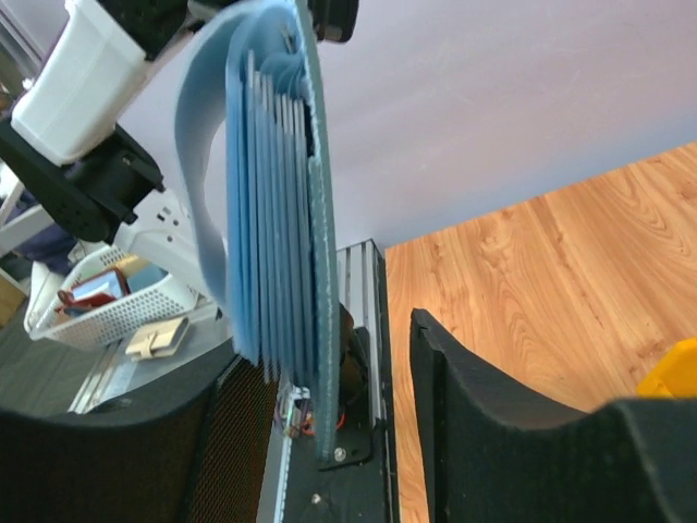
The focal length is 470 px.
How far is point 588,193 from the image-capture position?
26.57 inches

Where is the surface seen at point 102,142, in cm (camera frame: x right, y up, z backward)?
(-21.5, 10.5, -41.7)

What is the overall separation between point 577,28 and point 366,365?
0.527m

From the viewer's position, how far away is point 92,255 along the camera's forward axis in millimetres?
1063

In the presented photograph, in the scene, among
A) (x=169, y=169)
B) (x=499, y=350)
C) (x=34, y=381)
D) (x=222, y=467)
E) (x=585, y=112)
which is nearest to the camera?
(x=222, y=467)

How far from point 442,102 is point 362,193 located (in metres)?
0.191

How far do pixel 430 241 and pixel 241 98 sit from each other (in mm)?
682

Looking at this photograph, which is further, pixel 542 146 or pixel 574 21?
pixel 542 146

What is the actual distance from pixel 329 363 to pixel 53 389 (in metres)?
3.021

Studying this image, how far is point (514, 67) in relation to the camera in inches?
25.20

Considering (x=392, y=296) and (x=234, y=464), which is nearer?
(x=234, y=464)

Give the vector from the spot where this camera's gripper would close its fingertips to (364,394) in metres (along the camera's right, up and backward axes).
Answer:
(0.020, -0.142, -0.416)

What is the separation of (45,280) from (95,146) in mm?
1094

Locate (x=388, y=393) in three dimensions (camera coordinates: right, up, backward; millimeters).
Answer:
(49, -161, -572)

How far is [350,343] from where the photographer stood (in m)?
0.568

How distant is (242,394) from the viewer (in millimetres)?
97

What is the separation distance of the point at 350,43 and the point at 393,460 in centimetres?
52.4

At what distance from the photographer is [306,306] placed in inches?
3.63

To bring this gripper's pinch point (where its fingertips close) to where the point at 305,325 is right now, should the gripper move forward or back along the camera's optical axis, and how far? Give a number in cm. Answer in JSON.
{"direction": "back", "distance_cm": 5.6}

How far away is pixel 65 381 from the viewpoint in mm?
2586

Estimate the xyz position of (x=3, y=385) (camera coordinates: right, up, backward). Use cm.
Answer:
(-207.5, -74.5, -288.0)

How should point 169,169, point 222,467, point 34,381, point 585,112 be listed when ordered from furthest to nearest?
1. point 34,381
2. point 169,169
3. point 585,112
4. point 222,467

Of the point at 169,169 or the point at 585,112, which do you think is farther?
the point at 169,169

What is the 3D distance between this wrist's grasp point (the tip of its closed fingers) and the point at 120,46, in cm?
25.6

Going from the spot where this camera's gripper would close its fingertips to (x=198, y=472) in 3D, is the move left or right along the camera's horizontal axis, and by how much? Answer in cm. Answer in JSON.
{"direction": "left", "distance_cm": 2.3}

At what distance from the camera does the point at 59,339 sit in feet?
2.994

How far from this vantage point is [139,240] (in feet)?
1.458
